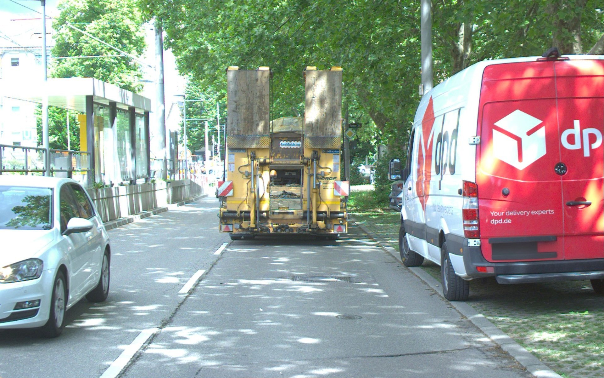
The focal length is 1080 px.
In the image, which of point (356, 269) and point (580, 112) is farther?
point (356, 269)

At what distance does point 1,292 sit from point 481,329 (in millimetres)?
4474

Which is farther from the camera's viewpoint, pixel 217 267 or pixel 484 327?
pixel 217 267

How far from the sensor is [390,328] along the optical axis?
10578 millimetres

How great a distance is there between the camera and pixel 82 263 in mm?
10435

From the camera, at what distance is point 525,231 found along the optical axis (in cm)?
1072

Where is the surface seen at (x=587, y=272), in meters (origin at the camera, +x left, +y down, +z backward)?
(-2.86, 0.86, -10.72)

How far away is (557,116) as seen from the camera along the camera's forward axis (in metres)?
10.7

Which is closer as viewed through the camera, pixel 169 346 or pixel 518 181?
pixel 169 346

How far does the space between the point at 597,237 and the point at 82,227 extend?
5.16 metres

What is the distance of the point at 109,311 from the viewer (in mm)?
11707

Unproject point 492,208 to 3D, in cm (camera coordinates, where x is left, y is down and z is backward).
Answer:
(-191, 23, -1071)

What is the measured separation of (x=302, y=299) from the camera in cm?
1283

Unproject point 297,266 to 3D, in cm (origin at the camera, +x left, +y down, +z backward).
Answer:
(4, 128, -1714)

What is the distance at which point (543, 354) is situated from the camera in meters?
8.83

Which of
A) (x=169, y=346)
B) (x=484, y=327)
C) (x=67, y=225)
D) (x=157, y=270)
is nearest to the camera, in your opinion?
(x=169, y=346)

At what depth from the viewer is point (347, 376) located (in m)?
8.10

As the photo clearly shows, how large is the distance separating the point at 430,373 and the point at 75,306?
370 cm

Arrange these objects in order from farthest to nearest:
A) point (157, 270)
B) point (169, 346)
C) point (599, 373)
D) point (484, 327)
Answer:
point (157, 270)
point (484, 327)
point (169, 346)
point (599, 373)

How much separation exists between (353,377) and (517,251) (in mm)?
3438

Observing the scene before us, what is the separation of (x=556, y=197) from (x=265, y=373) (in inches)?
158

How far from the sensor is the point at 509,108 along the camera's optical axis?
1079 centimetres

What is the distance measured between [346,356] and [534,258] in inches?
107
